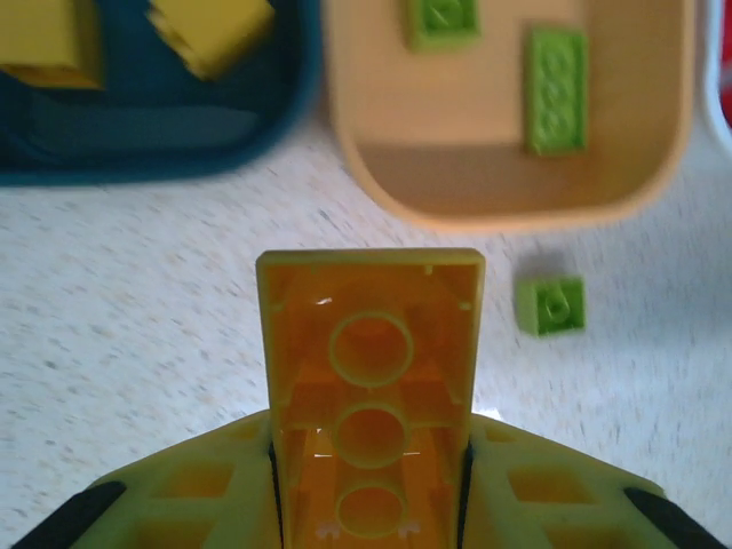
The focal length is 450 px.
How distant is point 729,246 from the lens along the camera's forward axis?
29.0cm

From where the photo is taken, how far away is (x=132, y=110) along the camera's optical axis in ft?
0.70

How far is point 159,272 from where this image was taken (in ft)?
0.74

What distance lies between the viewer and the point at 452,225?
18.3 centimetres

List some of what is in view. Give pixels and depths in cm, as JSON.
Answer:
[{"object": "teal bin", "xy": [172, 149], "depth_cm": 21.8}, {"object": "yellow brick", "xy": [367, 342], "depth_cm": 6.9}]

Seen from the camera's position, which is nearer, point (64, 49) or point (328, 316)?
point (328, 316)

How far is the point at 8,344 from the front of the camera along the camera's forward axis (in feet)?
0.70

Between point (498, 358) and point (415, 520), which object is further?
point (498, 358)

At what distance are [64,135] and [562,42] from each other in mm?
261

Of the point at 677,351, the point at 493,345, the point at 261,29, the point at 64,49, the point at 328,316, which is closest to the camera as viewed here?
the point at 328,316

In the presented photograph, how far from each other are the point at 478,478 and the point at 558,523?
1.3 cm

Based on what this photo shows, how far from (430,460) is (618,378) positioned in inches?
10.28

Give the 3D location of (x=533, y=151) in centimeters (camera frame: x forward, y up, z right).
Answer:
(24.8, 6.8, 9.4)

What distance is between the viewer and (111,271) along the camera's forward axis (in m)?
0.22

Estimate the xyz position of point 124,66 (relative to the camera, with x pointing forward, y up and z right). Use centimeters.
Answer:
(21.1, 9.9, -11.6)

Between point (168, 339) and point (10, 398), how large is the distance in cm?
7.9

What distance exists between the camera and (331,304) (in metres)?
0.07

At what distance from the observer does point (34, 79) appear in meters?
0.20
